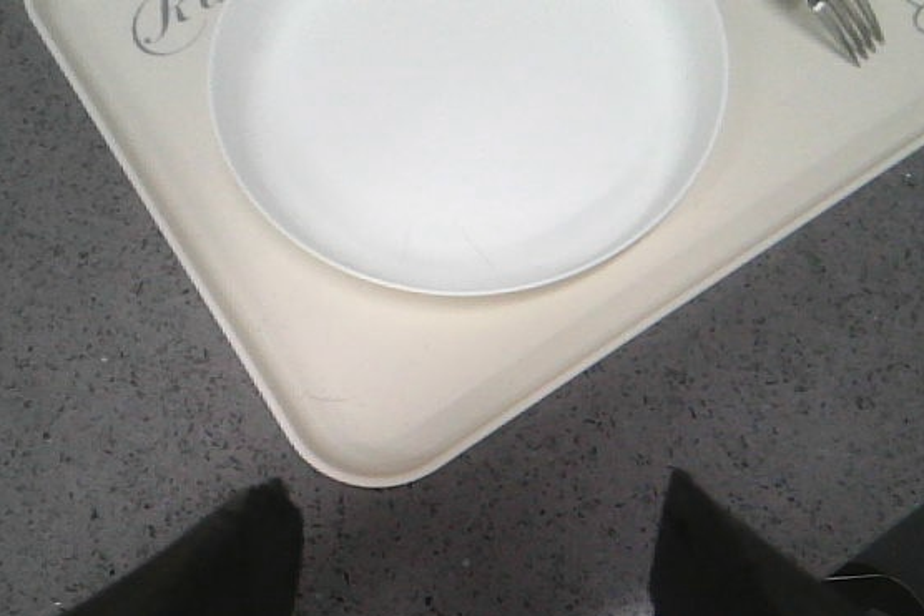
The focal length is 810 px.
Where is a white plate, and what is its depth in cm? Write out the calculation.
Pixel: (459, 148)
Edges: (223, 147), (710, 147)
Size in pixels = 710 − 223 = 487 px
Real size ≈ 17.4 cm
Distance = focal length × real size / size in pixels = 810 × 17.4 / 487 = 28.9 cm
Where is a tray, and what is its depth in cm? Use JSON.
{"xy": [381, 381], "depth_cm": 27.8}
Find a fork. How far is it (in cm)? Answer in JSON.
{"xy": [858, 45], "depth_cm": 31.2}
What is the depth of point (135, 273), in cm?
29.5
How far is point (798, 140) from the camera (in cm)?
30.4
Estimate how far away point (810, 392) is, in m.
0.27
